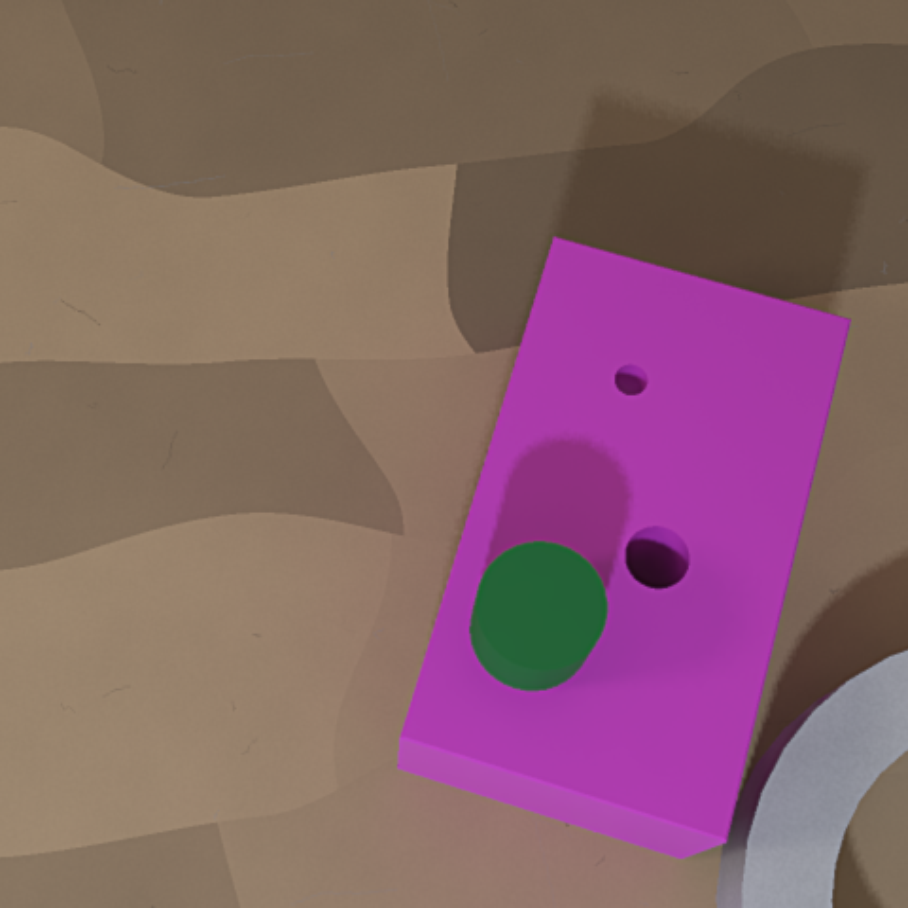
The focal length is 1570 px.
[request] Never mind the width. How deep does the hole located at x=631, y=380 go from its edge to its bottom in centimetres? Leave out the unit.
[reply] 0.6
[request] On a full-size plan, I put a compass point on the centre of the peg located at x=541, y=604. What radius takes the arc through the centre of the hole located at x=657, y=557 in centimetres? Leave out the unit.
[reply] 2.8
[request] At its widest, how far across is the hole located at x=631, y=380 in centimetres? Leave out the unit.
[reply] 0.6
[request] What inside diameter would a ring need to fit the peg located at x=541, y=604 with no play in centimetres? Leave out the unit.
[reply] 2.3
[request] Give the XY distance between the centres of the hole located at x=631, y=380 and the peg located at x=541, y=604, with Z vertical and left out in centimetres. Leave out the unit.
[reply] 5.4
